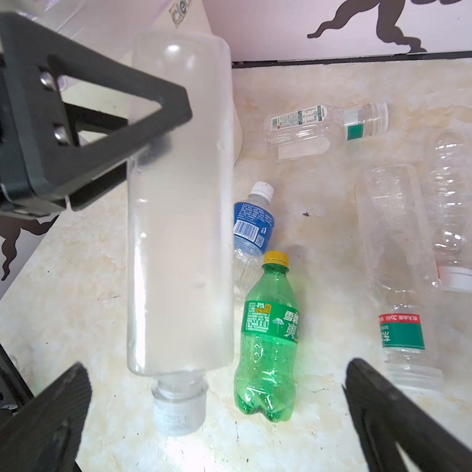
Suppose a pointer is wrongly resting on the white cap located at (456, 277) instead of the green bottle located at (265, 382). To fix it, should it slide right or left in the picture?
left
If y grows downward from the top of the photo, does the green bottle located at (265, 382) have a smaller y than the white cap located at (456, 277)?
no
If the gripper were lined up over the white cap located at (456, 277) but meant to reach the green bottle located at (265, 382), which way should it shift in the image, right or left?
left
